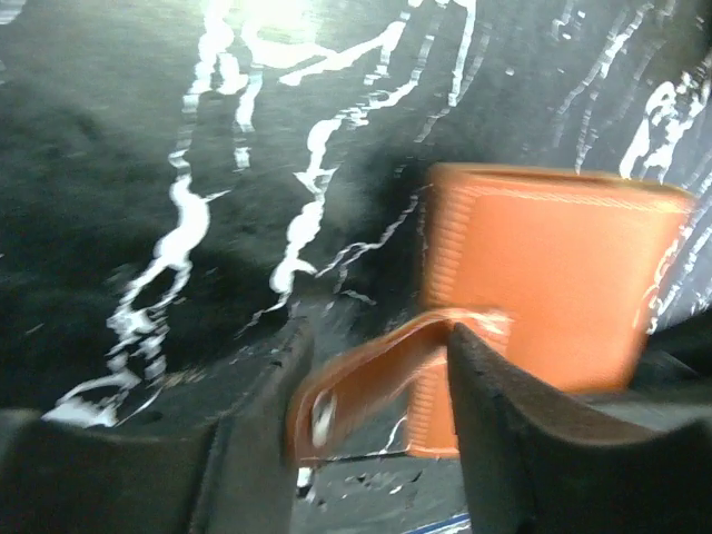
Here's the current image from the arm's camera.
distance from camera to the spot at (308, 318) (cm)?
Roughly 16 cm
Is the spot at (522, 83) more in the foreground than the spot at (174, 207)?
No
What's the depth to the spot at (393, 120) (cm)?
Roughly 14 cm
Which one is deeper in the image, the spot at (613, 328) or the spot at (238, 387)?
The spot at (613, 328)
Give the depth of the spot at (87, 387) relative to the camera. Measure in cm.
Roughly 13 cm
